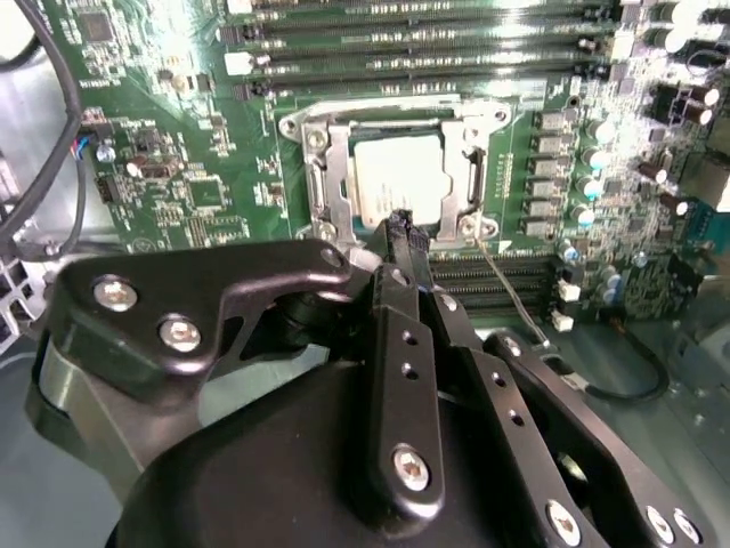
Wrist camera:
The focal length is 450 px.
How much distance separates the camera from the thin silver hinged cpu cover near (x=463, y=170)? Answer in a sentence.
The thin silver hinged cpu cover near (x=463, y=170) sits 20.5 centimetres from the camera.
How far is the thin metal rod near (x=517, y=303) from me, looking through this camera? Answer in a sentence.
The distance between the lens and the thin metal rod near (x=517, y=303) is 24.3 centimetres.
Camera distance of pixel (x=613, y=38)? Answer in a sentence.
In this image, the depth of pixel (x=613, y=38) is roughly 17.0 centimetres.
